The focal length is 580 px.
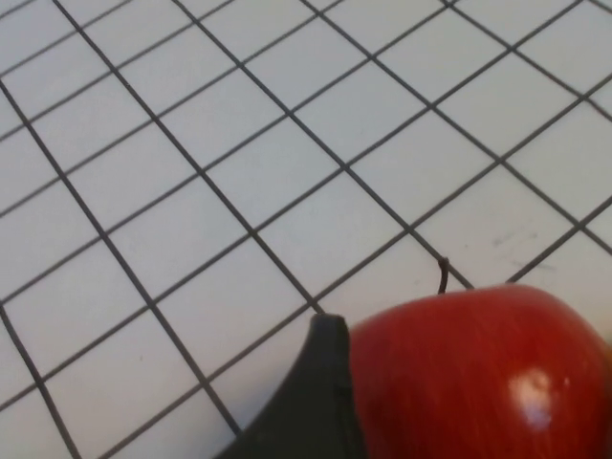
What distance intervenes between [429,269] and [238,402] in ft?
0.28

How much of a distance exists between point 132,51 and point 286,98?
0.279 feet

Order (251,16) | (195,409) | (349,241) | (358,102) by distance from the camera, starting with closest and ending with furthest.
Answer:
(195,409) < (349,241) < (358,102) < (251,16)

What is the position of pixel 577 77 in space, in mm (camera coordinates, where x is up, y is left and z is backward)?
(67, -116, -246)

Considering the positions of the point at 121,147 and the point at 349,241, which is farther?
the point at 121,147

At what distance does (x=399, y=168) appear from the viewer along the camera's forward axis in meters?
0.24

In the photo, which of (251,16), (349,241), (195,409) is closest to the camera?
(195,409)

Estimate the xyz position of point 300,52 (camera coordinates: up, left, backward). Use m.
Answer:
(0.087, 0.001, -0.274)

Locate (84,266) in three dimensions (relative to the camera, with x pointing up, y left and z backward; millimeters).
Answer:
(-12, 87, -233)

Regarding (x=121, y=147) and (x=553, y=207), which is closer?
(x=553, y=207)

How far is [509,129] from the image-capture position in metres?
0.24

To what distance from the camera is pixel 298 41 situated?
0.908 feet

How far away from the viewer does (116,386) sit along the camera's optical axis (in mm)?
208

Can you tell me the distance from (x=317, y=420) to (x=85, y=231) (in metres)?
0.19

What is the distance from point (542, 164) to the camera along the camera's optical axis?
23.1 centimetres

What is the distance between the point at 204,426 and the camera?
198 mm

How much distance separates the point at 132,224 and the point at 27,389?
0.07m

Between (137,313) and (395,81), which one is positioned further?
(395,81)

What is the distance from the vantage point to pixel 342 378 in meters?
0.09

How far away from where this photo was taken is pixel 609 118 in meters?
0.24

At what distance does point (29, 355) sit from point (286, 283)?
0.10m

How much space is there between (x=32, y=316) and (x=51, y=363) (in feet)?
0.07

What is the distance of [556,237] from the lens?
21.6 centimetres
